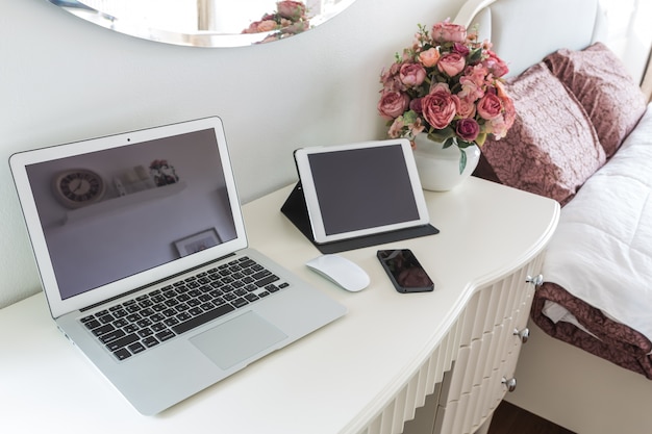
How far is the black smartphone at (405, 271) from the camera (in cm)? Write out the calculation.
Edge pixels: (377, 251), (433, 290)
Real span parallel to the image plane: about 11.9 cm
Span in pixels = sqrt((433 - 377)^2 + (290 - 251)^2) = 68 px
Focal length: about 560 px
Distance from the camera = focal length * real span / span in pixels = 560 * 11.9 / 68 = 98.0 cm
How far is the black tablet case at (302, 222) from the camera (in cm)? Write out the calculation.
Edge pixels: (293, 187), (439, 232)
Real span parallel to the image plane: about 30.4 cm
Span in pixels = sqrt((439 - 293)^2 + (232 - 187)^2) = 153 px
Distance from the camera = focal length * real span / span in pixels = 560 * 30.4 / 153 = 111.3 cm
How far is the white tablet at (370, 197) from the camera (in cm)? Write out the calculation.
Edge pixels: (303, 197), (419, 176)
Real span parallel to the image plane: about 23.5 cm
Span in pixels = sqrt((419 - 303)^2 + (197 - 176)^2) = 118 px
Distance from the camera = focal length * real span / span in pixels = 560 * 23.5 / 118 = 111.5 cm
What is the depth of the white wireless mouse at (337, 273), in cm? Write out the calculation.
Edge pixels: (316, 258), (366, 288)
Real span parallel to the image plane: about 10.2 cm
Span in pixels = sqrt((366 - 316)^2 + (288 - 258)^2) = 58 px
Distance from the camera = focal length * real span / span in pixels = 560 * 10.2 / 58 = 98.5 cm
